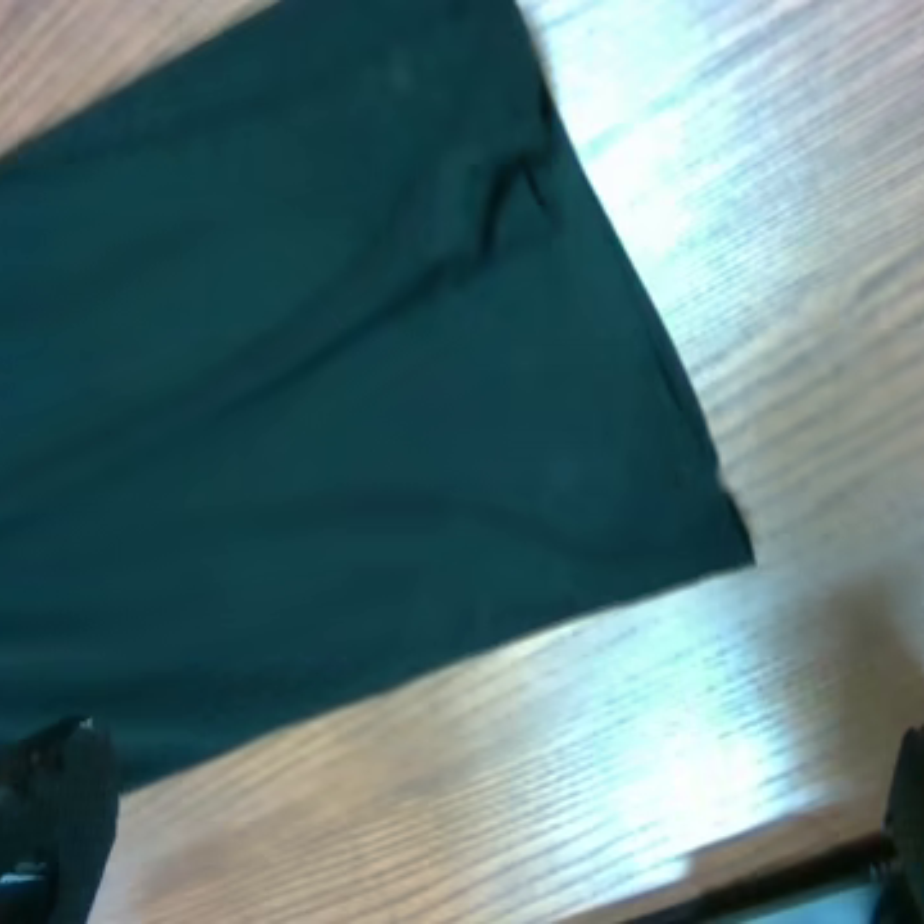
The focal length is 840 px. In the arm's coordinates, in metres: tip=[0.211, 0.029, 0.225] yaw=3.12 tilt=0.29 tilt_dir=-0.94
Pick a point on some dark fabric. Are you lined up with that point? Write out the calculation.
Dark fabric: at (206, 427)
Going straight down, the gripper lands at: (618, 430)
Offset right in the picture ≈ -0.177 m
Offset up in the picture ≈ -0.005 m
Picture right, in the arm's axes = (cos(yaw), sin(yaw)) = (cos(3.12), sin(3.12)) = (-1.000, 0.022)
Picture up, in the arm's axes = (-sin(yaw), cos(yaw)) = (-0.022, -1.000)
Move = offset right × picture right + offset up × picture up = -0.177 × (-1.000, 0.022) + (-0.005) × (-0.022, -1.000) = (0.177, 0.001) m
Goal = tip + move = (0.211, 0.029) + (0.177, 0.001) = (0.388, 0.030) m
Length of the move = √(0.177² + 0.001²) = 0.177 m
Lined up (within 0.02 m)? 0.177 ≥ 0.02, so no
